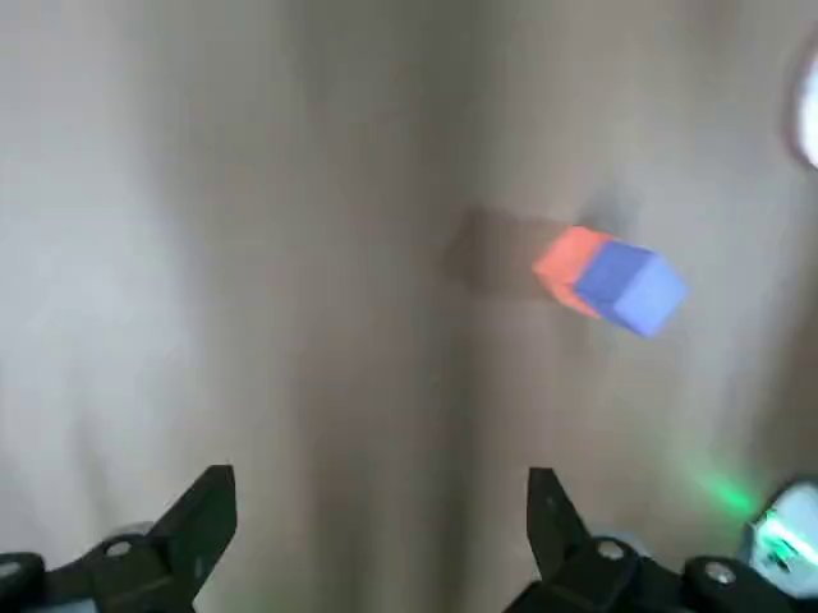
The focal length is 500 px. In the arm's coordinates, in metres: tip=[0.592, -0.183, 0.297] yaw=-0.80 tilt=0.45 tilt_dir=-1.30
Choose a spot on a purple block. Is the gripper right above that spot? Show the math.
Purple block: at (629, 284)
Going straight down, the gripper lands at: (269, 267)
Offset right in the image ≈ 0.282 m
Offset up in the image ≈ -0.016 m
Image right, in the arm's axes = (cos(yaw), sin(yaw)) = (cos(-0.80), sin(-0.80)) = (0.697, -0.717)
Image up, in the arm's axes = (-sin(yaw), cos(yaw)) = (0.717, 0.697)
Move = offset right × image right + offset up × image up = 0.282 × (0.697, -0.717) + (-0.016) × (0.717, 0.697) = (0.185, -0.213) m
Goal = tip + move = (0.592, -0.183) + (0.185, -0.213) = (0.777, -0.396) m
Length of the move = √(0.185² + (-0.213)²) = 0.282 m
Lined up (within 0.02 m)? 0.282 ≥ 0.02, so no
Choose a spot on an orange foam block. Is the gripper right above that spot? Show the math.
Orange foam block: at (560, 267)
Going straight down, the gripper lands at: (269, 267)
Offset right in the image ≈ 0.279 m
Offset up in the image ≈ -0.021 m
Image right, in the arm's axes = (cos(yaw), sin(yaw)) = (cos(-0.80), sin(-0.80)) = (0.697, -0.717)
Image up, in the arm's axes = (-sin(yaw), cos(yaw)) = (0.717, 0.697)
Move = offset right × image right + offset up × image up = 0.279 × (0.697, -0.717) + (-0.021) × (0.717, 0.697) = (0.179, -0.215) m
Goal = tip + move = (0.592, -0.183) + (0.179, -0.215) = (0.771, -0.398) m
Length of the move = √(0.179² + (-0.215)²) = 0.280 m
Lined up (within 0.02 m)? 0.280 ≥ 0.02, so no
